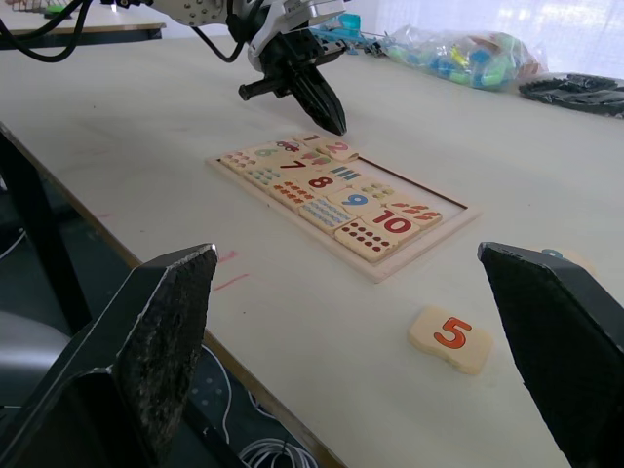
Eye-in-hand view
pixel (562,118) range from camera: 21 inches
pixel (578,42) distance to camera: 29 inches
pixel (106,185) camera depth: 12 inches
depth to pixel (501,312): 4 inches
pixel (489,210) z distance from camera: 12 inches
